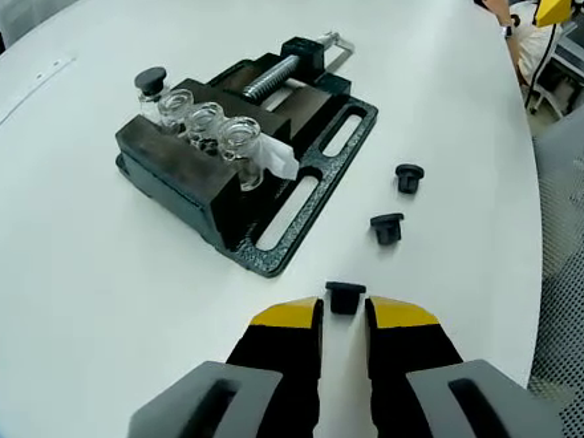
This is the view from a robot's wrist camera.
[request] Camera-to-pixel (303,170) range?
Options: 24.5cm | 17.0cm
[reply] 17.0cm
[request] If you measured from the camera, how much farther would pixel (563,173) be than pixel (190,272)?
Options: 1.2cm | 2.3cm
[reply] 2.3cm
[request] distance from camera to pixel (231,258)?
Options: 14.4cm | 58.6cm | 29.0cm | 7.1cm
[reply] 14.4cm
[request] What distance separates pixel (171,368) from the camera?
Options: 11.5cm | 18.3cm
[reply] 11.5cm
[request] Report the depth value at pixel (191,305).
Options: 13.1cm | 28.5cm | 61.9cm | 134.5cm
[reply] 13.1cm
[request] Estimate the distance between the camera and pixel (475,47).
Options: 32.9cm | 16.5cm
[reply] 32.9cm
[request] Can you measure pixel (475,47) to pixel (563,173)?
Options: 63.0cm | 30.6cm
[reply] 30.6cm
